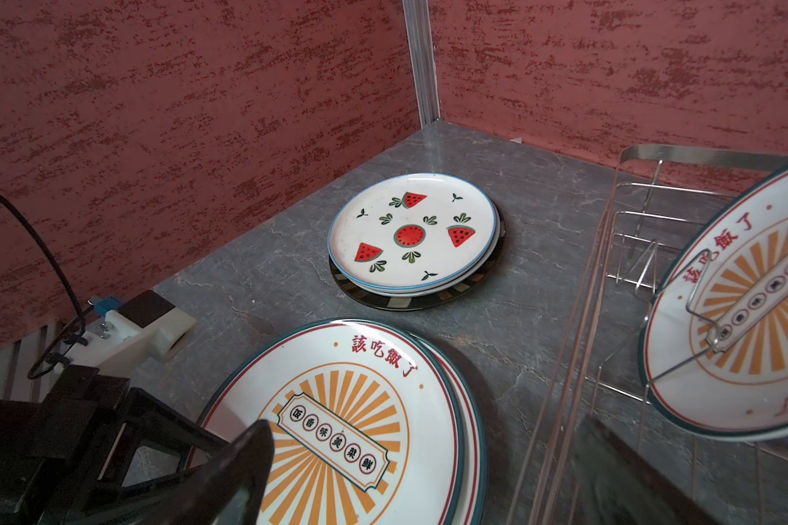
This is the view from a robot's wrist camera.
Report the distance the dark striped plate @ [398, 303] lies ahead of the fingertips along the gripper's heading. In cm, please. 21.0 centimetres
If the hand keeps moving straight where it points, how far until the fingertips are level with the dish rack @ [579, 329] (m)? 0.171 metres
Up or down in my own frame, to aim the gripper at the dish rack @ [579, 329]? down
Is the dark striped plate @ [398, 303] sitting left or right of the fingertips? left
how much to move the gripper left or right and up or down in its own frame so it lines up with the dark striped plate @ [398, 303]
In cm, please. left: 1.8 centimetres and down: 9.4 centimetres
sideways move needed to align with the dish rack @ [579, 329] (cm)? right: 15.5 centimetres
